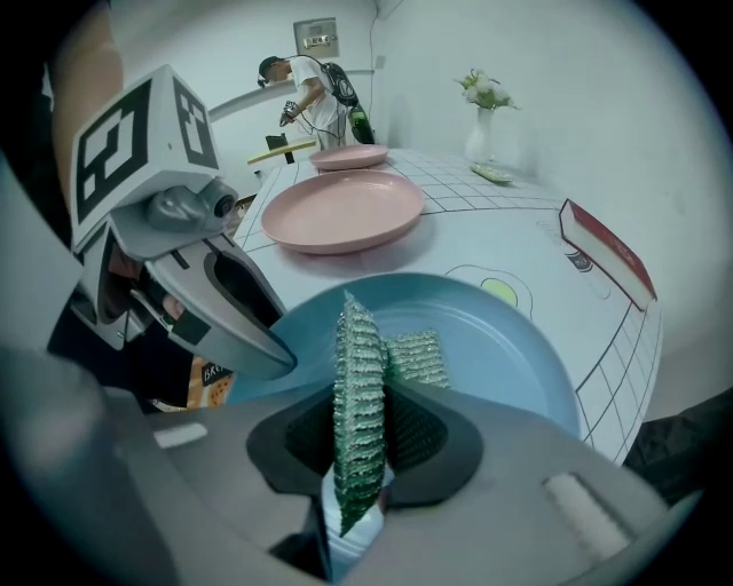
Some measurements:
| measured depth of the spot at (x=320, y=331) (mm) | 136 |
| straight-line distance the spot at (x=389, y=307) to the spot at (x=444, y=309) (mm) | 48 |
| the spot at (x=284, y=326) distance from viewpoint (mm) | 122 |
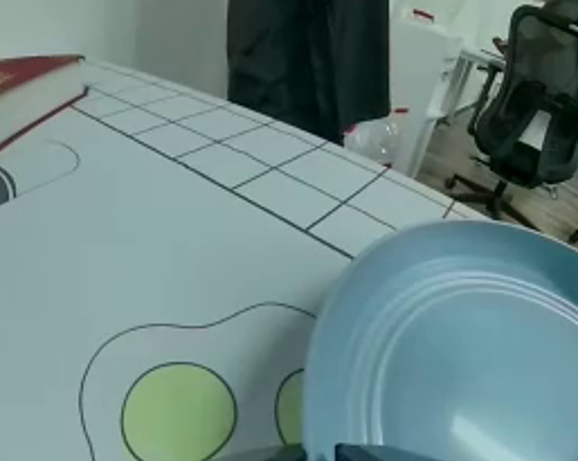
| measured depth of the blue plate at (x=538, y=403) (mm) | 130 |
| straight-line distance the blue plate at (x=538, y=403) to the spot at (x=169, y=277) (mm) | 204 |
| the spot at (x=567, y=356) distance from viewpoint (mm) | 143 |
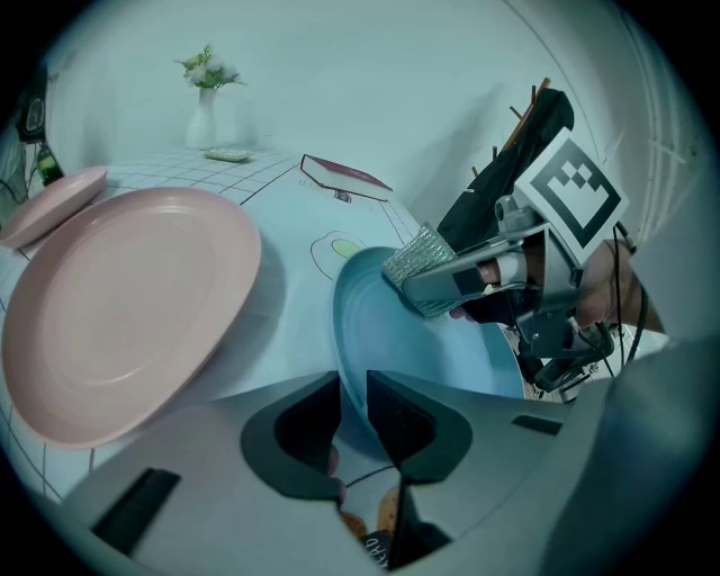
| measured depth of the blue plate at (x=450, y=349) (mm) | 173 |
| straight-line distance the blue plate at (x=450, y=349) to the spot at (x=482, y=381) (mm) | 58 |
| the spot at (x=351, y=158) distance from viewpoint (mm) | 658 |
